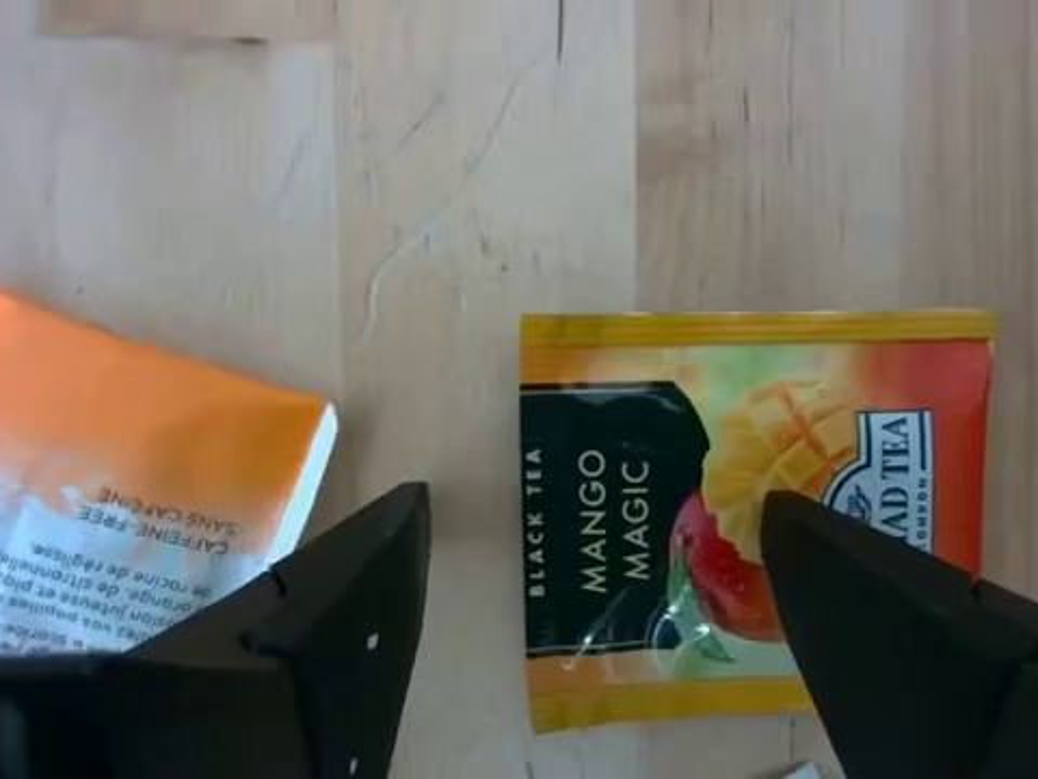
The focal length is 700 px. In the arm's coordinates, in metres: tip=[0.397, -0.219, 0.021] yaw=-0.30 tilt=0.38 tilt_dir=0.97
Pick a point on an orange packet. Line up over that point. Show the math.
Orange packet: pixel (72, 503)
Spot straight below the gripper: (603, 514)
Offset right in the picture ≈ -0.080 m
Offset up in the picture ≈ 0.004 m
Picture right, in the arm's axes = (cos(yaw), sin(yaw)) = (cos(-0.30), sin(-0.30)) = (0.955, -0.296)
Picture up, in the arm's axes = (-sin(yaw), cos(yaw)) = (0.296, 0.955)
Move = offset right × picture right + offset up × picture up = -0.080 × (0.955, -0.296) + 0.004 × (0.296, 0.955) = (-0.075, 0.028) m
Goal = tip + move = (0.397, -0.219) + (-0.075, 0.028) = (0.322, -0.191) m
Length of the move = √((-0.075)² + 0.028²) = 0.080 m
Lined up already (within 0.02 m)? 0.080 ≥ 0.02, so no
